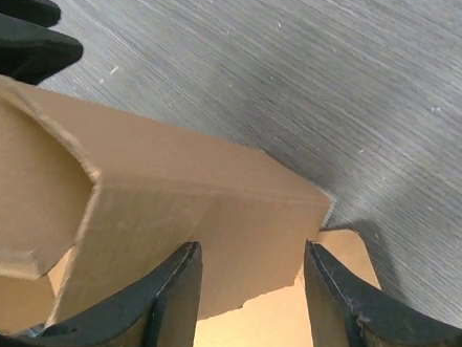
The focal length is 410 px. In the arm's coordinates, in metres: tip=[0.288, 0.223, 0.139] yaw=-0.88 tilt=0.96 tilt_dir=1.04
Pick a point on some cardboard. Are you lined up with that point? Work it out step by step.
Cardboard: pixel (133, 189)
Where the gripper would land, going straight down: (339, 227)
Offset right in the image ≈ -0.015 m
Offset up in the image ≈ 0.021 m
Image right, in the arm's axes = (cos(yaw), sin(yaw)) = (cos(-0.88), sin(-0.88)) = (0.637, -0.771)
Image up, in the arm's axes = (-sin(yaw), cos(yaw)) = (0.771, 0.637)
Move = offset right × image right + offset up × image up = -0.015 × (0.637, -0.771) + 0.021 × (0.771, 0.637) = (0.007, 0.025) m
Target = tip + move = (0.288, 0.223) + (0.007, 0.025) = (0.295, 0.248) m
Distance to move = √(0.007² + 0.025²) = 0.026 m
Lined up (within 0.02 m)? 0.026 ≥ 0.02, so no
